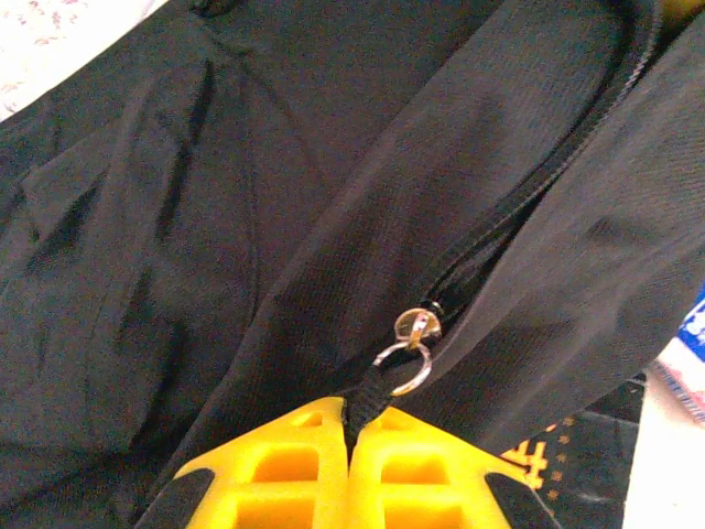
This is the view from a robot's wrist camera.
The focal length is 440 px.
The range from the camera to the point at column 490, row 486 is 6.0 cm.
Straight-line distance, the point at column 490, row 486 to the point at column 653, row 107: 9.9 cm.
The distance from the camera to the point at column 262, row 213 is 25.9 cm.
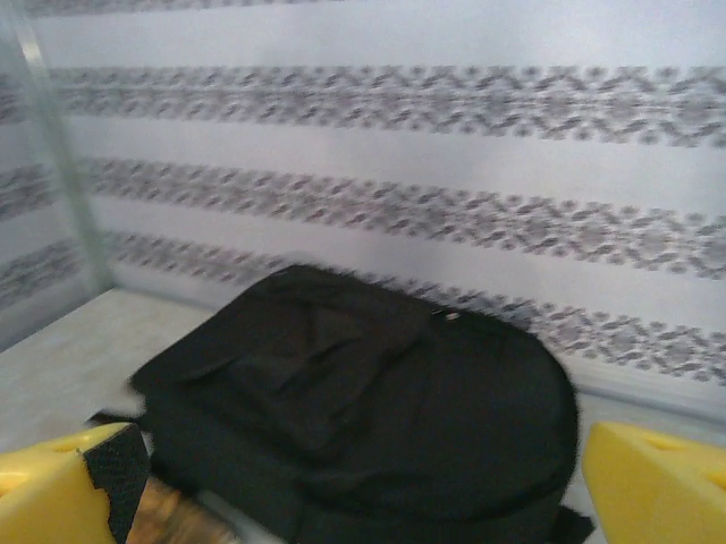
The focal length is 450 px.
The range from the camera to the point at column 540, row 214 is 50.7 cm.
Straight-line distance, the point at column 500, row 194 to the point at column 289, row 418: 33.6 cm.
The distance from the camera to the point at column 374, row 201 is 57.9 cm.
